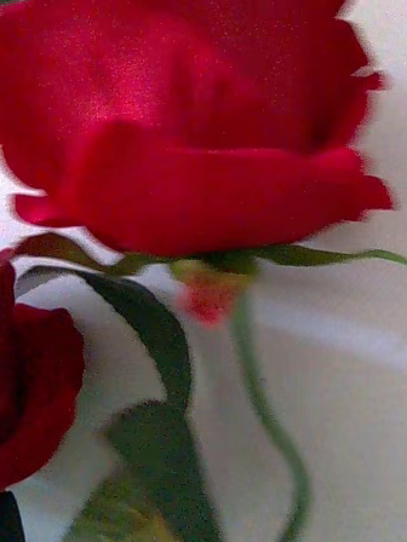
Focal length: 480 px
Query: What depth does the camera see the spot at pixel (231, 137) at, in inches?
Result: Approximately 3.0 in
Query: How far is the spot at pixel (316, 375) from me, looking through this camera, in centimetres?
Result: Approximately 13.1 cm
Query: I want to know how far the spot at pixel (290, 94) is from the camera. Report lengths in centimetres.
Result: Approximately 8.2 cm
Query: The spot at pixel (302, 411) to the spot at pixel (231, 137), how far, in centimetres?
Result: Approximately 8.5 cm
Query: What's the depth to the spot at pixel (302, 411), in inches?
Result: Approximately 5.2 in
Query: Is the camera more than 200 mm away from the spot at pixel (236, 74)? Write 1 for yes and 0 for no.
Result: 0
